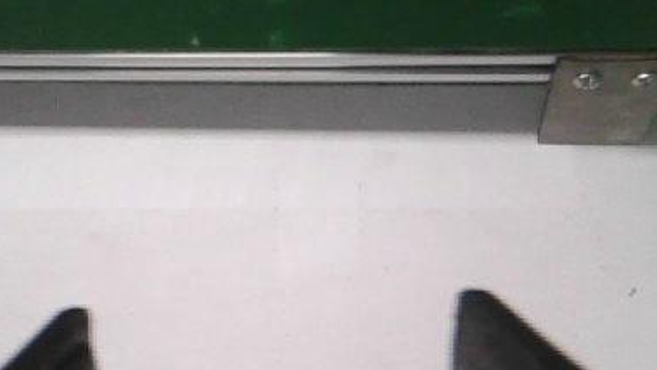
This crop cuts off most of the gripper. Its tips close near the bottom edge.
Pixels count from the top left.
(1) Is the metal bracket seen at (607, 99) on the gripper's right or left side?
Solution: My answer: right.
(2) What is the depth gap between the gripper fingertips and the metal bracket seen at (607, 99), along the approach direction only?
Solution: About 0.135 m, forward only.
